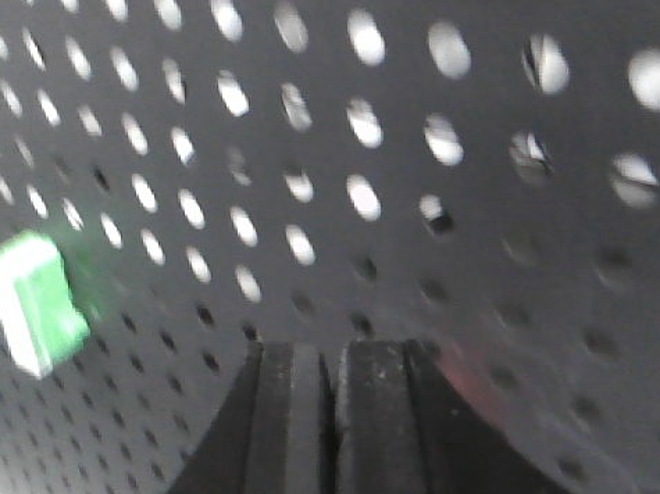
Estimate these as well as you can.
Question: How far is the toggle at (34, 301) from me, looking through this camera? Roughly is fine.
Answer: 20 centimeters

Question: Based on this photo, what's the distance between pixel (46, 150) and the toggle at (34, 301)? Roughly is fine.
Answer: 4 centimeters

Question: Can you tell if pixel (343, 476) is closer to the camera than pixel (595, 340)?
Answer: yes

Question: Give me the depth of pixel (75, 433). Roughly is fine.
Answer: 28 centimeters

